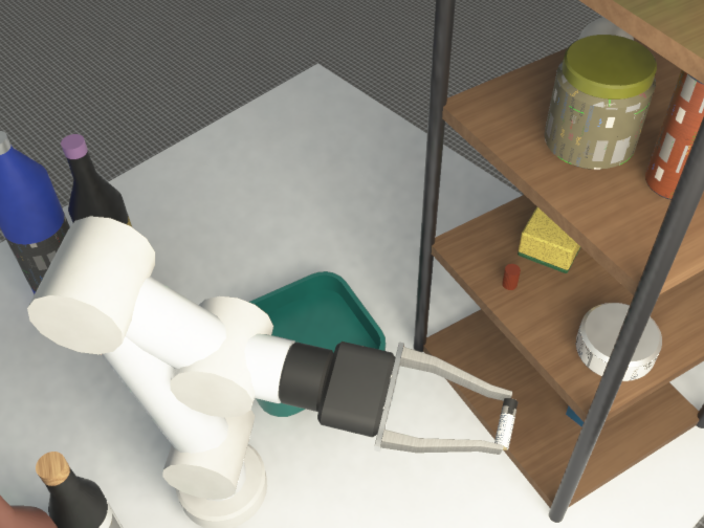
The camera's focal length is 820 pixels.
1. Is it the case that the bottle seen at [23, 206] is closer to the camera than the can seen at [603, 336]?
nope
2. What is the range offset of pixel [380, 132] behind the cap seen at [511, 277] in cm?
56.0 cm
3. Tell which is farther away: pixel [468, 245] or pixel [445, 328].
pixel [445, 328]
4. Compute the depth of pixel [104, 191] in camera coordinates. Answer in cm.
110.6 cm
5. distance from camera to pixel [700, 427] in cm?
110.0 cm
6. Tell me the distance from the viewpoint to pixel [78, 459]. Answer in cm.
108.6 cm
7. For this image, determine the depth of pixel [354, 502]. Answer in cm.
104.0 cm
